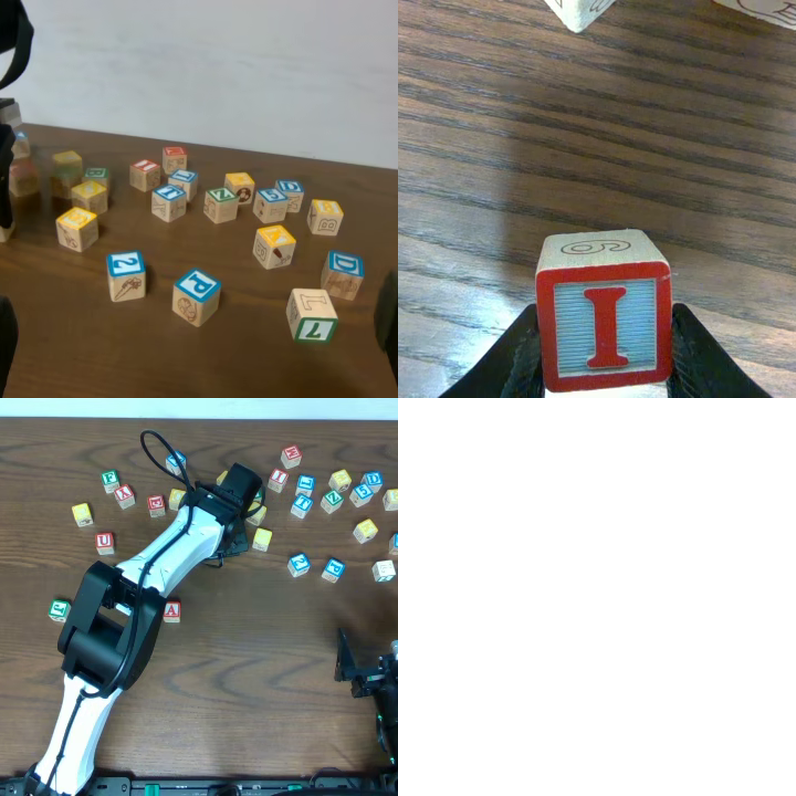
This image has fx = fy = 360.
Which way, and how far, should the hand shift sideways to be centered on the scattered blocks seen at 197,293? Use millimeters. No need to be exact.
right by 2 mm
